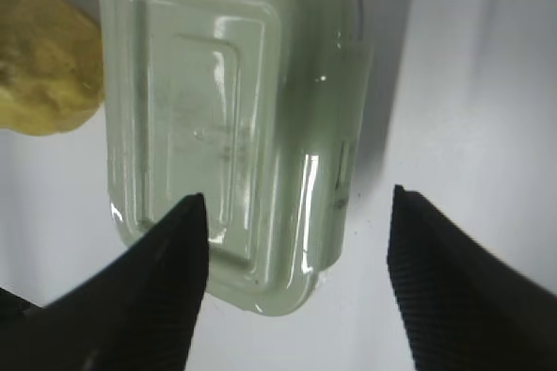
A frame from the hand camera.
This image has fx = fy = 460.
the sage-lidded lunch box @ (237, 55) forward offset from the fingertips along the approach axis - 2.1 inches.
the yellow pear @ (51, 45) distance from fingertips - 6.6 inches.
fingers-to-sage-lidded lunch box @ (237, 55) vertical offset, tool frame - 1.2 inches up.
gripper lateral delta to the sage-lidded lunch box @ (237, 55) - 0.8 inches left.
